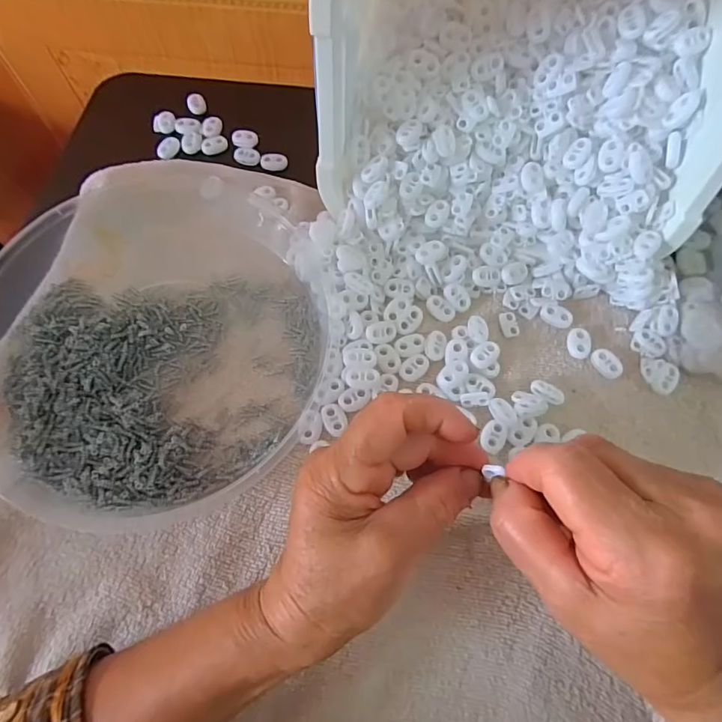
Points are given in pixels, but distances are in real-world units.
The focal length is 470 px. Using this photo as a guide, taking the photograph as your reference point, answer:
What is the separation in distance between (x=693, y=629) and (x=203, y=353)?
0.953 feet

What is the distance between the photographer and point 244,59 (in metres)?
0.431

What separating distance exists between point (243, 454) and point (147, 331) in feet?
0.362

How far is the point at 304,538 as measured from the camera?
7.51 inches

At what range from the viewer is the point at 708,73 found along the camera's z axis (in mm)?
294

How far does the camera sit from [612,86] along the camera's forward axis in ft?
1.012

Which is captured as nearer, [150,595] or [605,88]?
[150,595]

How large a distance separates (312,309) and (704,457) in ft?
0.884

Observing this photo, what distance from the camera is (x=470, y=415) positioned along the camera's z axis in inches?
12.01

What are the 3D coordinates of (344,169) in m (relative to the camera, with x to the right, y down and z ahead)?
(-0.012, -0.138, 0.339)

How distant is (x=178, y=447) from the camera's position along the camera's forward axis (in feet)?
0.965

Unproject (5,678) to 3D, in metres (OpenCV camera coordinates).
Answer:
(-0.190, 0.169, 0.252)

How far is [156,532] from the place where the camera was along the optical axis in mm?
281

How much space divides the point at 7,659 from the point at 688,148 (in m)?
0.503

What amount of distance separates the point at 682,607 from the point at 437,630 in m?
0.146

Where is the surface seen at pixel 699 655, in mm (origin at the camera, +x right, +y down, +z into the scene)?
(112, 97, 155)

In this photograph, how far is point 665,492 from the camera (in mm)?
164

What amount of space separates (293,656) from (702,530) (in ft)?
0.525

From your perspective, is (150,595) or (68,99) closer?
(150,595)

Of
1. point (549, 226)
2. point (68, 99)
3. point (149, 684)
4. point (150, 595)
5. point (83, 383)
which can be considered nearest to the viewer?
point (149, 684)

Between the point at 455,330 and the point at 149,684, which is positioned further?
the point at 455,330

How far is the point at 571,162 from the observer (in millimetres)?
325

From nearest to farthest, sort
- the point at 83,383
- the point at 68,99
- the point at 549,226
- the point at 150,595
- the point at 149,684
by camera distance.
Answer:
the point at 149,684, the point at 150,595, the point at 83,383, the point at 549,226, the point at 68,99
